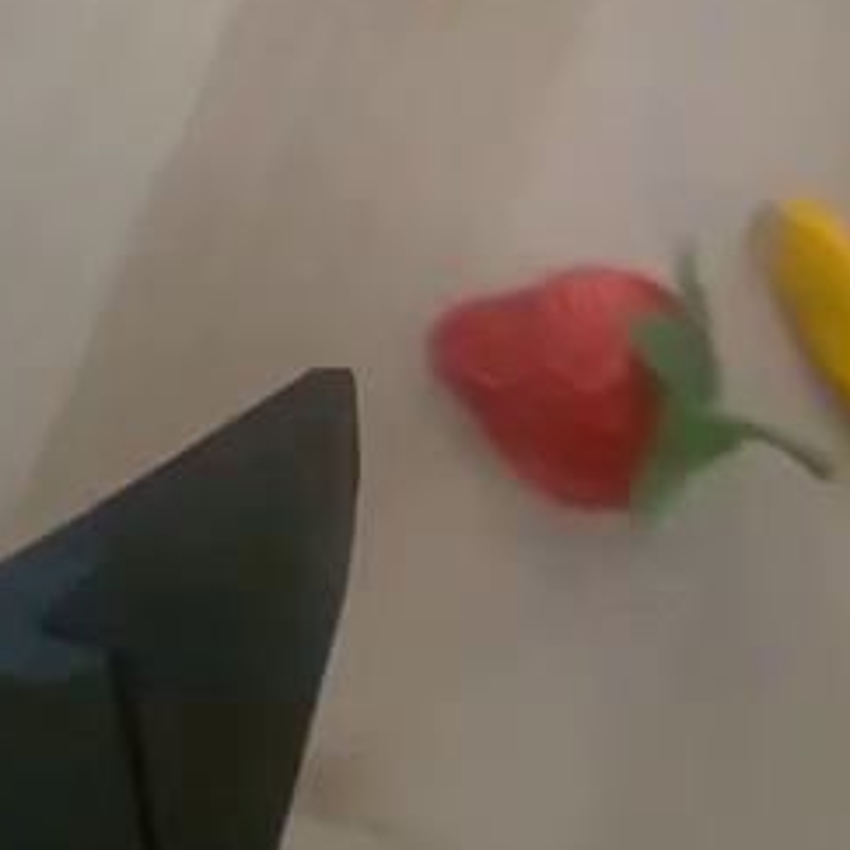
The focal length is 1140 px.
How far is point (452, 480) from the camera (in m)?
0.16
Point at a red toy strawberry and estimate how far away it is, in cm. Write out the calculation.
Location: (575, 358)
Opposite edges: (600, 267), (649, 507)
Apparent size = sqrt((649 - 600)^2 + (507 - 267)^2) = 245 px
Real size: about 3.3 cm
Depth = focal length * real size / apparent size = 1140 * 3.3 / 245 = 15.4 cm
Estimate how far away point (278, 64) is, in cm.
16.3
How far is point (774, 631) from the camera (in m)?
0.17
